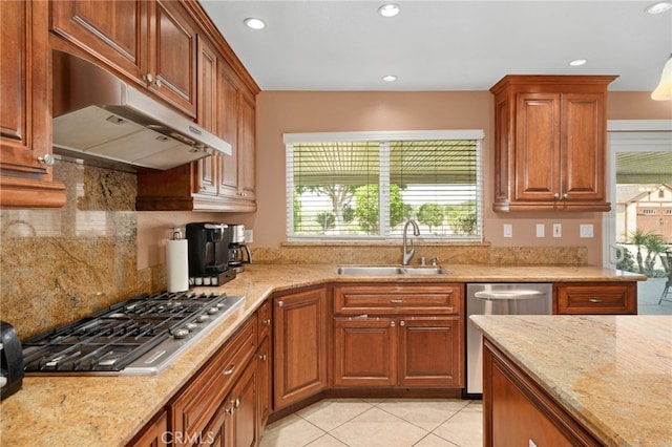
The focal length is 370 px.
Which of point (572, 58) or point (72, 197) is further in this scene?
point (572, 58)

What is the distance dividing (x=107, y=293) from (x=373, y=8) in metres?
2.02

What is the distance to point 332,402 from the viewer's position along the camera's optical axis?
2.73 m

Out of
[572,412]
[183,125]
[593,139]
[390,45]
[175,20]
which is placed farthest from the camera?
[593,139]

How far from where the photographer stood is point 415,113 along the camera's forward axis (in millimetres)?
3338

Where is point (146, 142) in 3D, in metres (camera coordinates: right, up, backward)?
(-0.80, 0.34, -1.55)

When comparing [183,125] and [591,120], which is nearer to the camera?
[183,125]

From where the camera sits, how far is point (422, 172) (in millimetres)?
3385

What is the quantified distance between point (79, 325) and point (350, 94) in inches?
106

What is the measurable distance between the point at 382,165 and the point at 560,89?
1.54m

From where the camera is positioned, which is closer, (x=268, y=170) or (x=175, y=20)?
(x=175, y=20)

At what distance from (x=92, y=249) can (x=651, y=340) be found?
228cm

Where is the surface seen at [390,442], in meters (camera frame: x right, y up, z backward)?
(0.33, -1.33, -2.24)

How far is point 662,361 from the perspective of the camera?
3.63 ft

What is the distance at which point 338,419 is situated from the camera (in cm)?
251

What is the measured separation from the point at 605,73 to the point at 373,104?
186cm

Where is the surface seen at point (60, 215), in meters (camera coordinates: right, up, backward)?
(-1.13, 0.03, -1.51)

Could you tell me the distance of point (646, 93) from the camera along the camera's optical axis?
3359 mm

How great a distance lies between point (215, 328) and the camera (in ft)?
4.85

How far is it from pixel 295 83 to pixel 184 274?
6.18ft

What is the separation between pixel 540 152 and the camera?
299 cm

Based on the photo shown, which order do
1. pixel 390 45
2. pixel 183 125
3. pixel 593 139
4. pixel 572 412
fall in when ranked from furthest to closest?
pixel 593 139
pixel 390 45
pixel 183 125
pixel 572 412

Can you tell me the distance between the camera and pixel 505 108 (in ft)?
10.2
